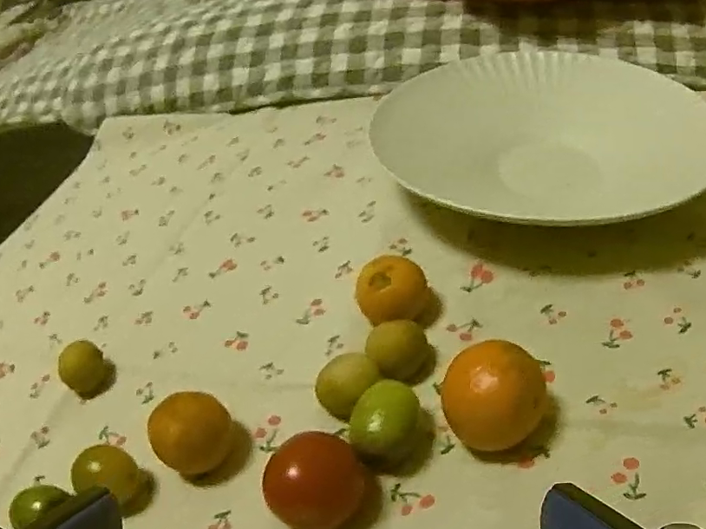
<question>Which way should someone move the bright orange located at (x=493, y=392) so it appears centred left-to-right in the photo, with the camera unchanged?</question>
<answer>left</answer>
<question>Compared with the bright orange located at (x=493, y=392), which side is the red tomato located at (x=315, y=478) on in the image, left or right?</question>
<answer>left</answer>
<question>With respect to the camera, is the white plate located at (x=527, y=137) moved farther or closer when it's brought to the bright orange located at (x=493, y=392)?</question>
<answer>closer</answer>
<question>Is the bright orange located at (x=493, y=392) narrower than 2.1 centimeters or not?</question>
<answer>no</answer>
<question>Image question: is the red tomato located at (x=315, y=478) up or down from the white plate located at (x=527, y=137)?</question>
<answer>down</answer>
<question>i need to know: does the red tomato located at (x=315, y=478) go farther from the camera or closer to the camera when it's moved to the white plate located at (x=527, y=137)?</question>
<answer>farther</answer>
